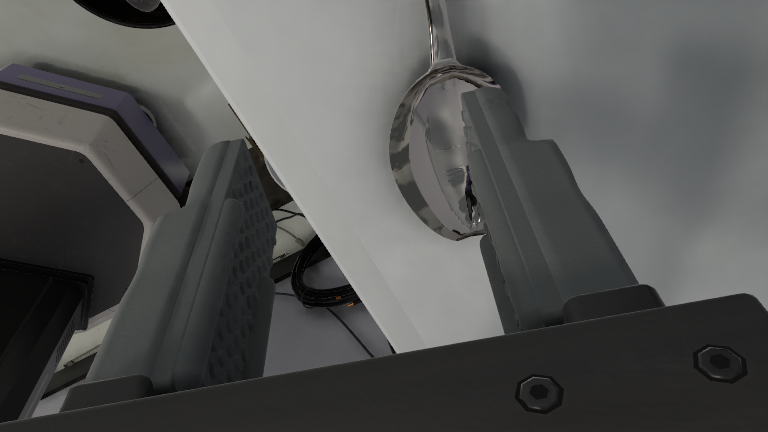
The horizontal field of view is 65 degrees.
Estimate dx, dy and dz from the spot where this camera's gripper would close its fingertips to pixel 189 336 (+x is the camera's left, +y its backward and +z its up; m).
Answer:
(0.025, 0.060, -0.032)

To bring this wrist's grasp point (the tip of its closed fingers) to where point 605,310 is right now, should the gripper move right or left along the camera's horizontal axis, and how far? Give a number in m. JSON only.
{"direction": "right", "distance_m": 0.034}

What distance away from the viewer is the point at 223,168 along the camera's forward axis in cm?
13.5

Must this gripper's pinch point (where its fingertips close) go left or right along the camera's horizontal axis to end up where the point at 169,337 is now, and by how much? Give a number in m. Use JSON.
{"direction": "left", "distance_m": 0.028}

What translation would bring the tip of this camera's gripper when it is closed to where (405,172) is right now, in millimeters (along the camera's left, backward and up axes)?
(-15, -110, 6)

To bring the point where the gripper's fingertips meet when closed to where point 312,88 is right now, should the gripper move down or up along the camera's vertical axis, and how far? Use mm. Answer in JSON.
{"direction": "up", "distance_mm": 40}

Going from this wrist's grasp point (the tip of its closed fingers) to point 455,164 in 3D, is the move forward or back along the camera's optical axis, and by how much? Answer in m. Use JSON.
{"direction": "forward", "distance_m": 0.121}

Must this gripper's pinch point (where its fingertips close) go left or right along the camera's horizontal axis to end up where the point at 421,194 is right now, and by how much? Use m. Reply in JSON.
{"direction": "right", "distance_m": 0.022}

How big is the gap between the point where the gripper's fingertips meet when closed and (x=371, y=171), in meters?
0.121

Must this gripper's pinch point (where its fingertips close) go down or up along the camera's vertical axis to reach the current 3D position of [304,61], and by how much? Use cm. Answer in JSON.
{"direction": "up", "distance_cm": 5.0}

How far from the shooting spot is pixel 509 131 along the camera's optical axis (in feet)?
0.403

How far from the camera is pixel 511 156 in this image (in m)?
0.114

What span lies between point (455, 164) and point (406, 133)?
0.100 feet

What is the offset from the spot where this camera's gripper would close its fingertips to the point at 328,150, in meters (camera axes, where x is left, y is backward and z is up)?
(0.019, -0.114, 0.016)

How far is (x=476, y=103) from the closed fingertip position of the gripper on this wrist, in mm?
33

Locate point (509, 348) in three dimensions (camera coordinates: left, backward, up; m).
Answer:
(-0.014, -0.066, -0.014)

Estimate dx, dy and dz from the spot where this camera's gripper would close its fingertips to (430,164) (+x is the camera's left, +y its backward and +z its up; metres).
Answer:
(-0.026, -0.118, 0.010)

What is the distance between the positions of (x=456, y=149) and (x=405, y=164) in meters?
0.026

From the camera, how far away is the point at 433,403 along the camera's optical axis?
6.2 centimetres

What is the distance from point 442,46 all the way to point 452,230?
3.38 inches
